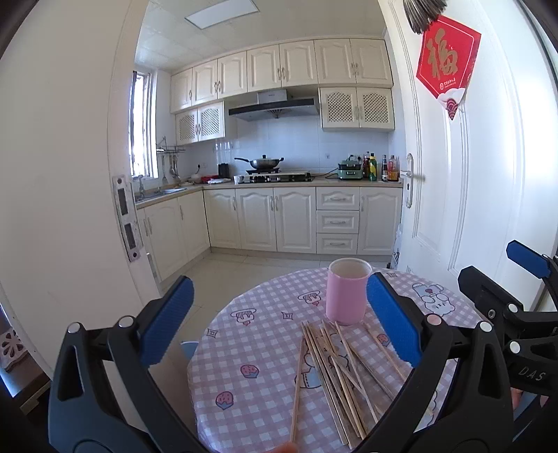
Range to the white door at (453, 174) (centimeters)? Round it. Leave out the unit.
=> 51
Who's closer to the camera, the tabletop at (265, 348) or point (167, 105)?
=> tabletop at (265, 348)
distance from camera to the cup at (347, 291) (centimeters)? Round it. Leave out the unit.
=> 33
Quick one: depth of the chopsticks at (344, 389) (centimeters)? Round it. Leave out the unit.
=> 21
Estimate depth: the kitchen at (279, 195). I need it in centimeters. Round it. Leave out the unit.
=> 202
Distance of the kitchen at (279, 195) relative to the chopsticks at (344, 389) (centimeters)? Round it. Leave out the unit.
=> 186
